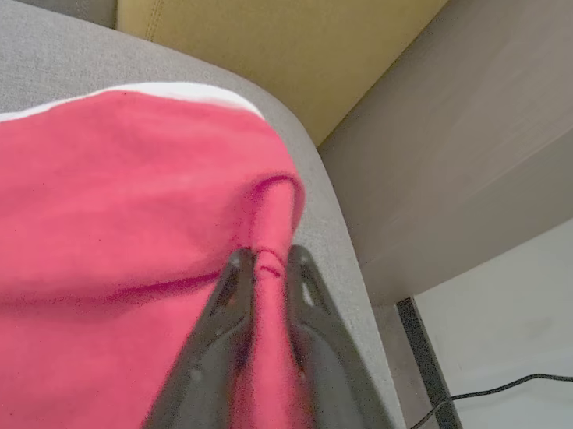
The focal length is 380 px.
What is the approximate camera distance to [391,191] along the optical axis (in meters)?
0.506

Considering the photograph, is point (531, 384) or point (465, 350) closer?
point (531, 384)

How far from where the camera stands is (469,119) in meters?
0.424

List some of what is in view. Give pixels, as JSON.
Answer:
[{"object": "red garment", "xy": [37, 228]}]

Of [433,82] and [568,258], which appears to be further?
[568,258]

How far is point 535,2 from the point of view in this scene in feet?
1.228

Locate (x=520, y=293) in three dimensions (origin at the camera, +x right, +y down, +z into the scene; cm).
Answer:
(35.6, 12.1, 59.8)

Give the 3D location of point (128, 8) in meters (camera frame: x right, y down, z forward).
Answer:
(-0.169, -0.220, 0.406)

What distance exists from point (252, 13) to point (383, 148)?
0.795 feet

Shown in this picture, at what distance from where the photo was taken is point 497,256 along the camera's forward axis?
2.076 ft

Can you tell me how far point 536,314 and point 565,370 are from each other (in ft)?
0.271

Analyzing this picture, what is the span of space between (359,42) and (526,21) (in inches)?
6.16

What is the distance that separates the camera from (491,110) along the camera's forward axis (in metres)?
0.405

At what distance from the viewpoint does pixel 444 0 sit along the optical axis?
40.5 cm

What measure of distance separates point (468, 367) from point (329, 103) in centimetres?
49.7

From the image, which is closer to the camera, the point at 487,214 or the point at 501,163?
the point at 501,163

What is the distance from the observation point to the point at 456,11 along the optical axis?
0.441 metres

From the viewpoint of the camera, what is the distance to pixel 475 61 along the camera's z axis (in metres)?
0.422
